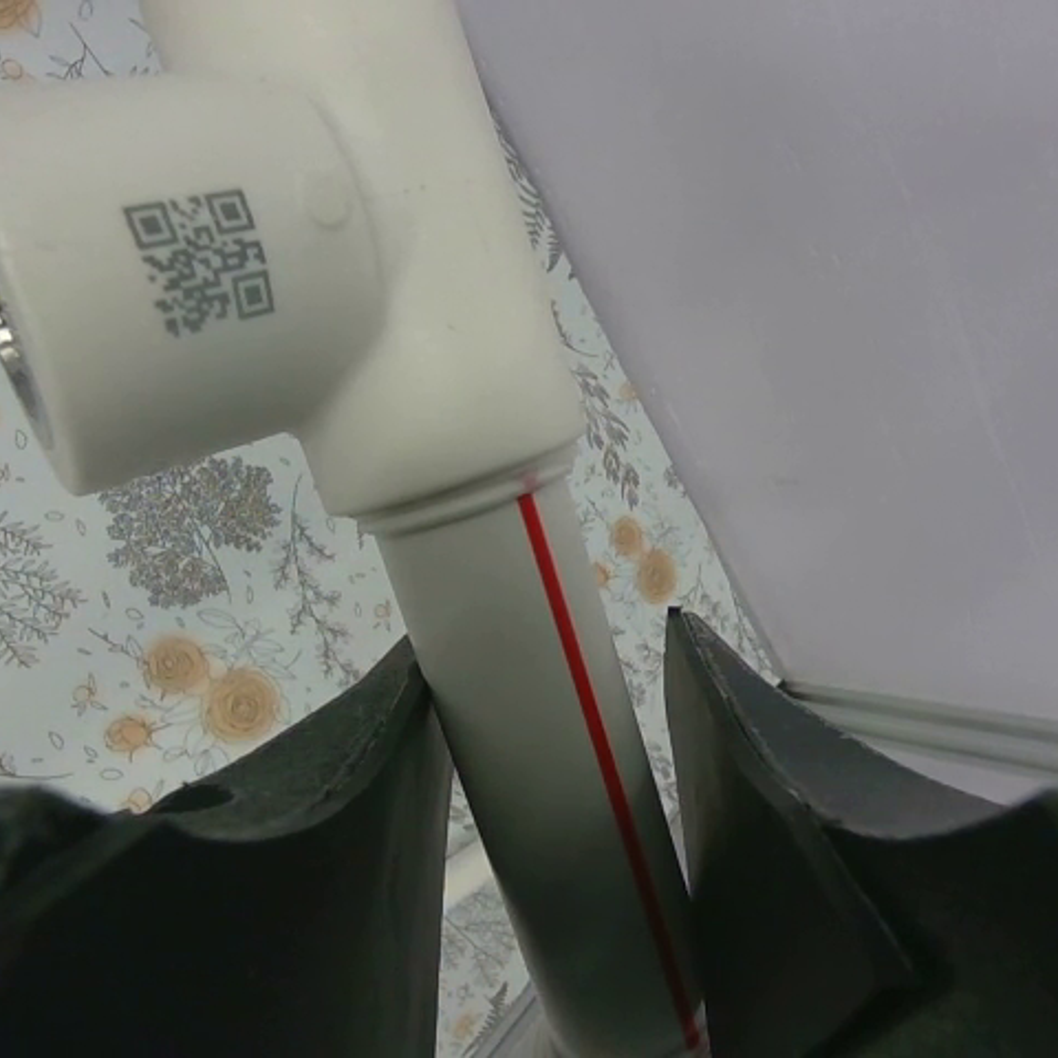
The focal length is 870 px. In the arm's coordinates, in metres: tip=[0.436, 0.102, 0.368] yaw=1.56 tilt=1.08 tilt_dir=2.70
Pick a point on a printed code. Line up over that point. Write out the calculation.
Printed code: pixel (199, 252)
Where the gripper would land: (130, 601)
Offset right in the picture ≈ -0.070 m (measured in the arm's xy plane; from this camera angle, the point appears right of the landing spot)
Offset up in the picture ≈ 0.039 m
Picture right, in the arm's axes = (cos(yaw), sin(yaw)) = (cos(1.56), sin(1.56)) = (0.011, 1.000)
Picture up, in the arm's axes = (-sin(yaw), cos(yaw)) = (-1.000, 0.011)
Move = offset right × picture right + offset up × picture up = -0.070 × (0.011, 1.000) + 0.039 × (-1.000, 0.011) = (-0.040, -0.070) m
Target = tip + move = (0.436, 0.102) + (-0.040, -0.070) = (0.396, 0.032) m
Distance to move = √((-0.040)² + (-0.070)²) = 0.081 m
Lined up before the move (within 0.02 m)? 0.081 ≥ 0.02, so no
